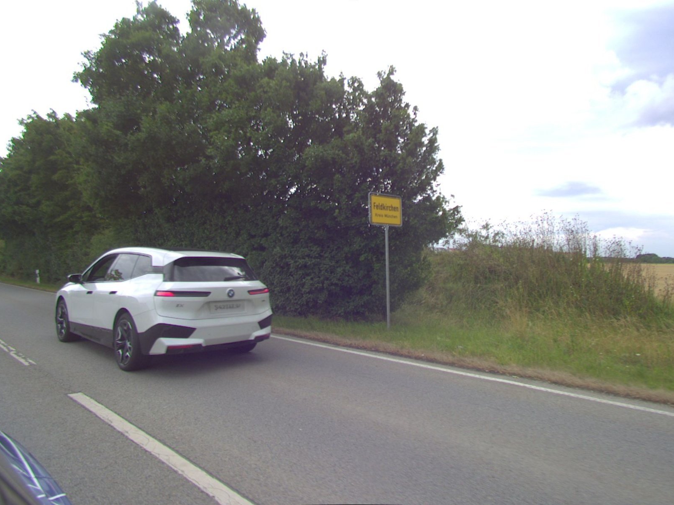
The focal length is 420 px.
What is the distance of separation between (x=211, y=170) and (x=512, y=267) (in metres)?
10.3

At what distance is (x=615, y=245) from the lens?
1202 centimetres

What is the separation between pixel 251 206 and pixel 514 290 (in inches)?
326

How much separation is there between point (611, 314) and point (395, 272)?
6.04 meters

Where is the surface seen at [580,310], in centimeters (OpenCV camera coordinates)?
(656, 152, 1103)

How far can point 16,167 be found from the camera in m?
24.3

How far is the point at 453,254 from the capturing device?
16.4 meters

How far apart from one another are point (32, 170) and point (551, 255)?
2477cm

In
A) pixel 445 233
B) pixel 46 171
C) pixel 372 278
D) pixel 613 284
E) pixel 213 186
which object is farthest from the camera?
pixel 46 171

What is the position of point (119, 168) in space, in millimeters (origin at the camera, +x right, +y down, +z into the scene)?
(-7153, -2704, 14238)

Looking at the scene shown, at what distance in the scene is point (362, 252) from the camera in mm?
10367

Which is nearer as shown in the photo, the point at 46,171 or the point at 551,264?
the point at 551,264

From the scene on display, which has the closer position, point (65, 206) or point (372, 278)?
point (372, 278)

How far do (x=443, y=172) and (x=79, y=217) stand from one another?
1997 centimetres

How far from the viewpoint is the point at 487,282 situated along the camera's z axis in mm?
13560

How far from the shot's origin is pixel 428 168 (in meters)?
10.1

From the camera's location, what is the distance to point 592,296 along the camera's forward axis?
11923 mm

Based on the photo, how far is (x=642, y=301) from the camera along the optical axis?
11167 mm

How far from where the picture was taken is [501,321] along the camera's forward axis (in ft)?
38.4

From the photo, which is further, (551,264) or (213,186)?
(213,186)

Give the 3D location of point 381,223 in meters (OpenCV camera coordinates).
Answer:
(1.12, -0.70, 10.35)

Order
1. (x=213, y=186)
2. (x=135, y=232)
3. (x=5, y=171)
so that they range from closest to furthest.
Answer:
(x=213, y=186) < (x=135, y=232) < (x=5, y=171)

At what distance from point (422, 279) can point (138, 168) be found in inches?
351
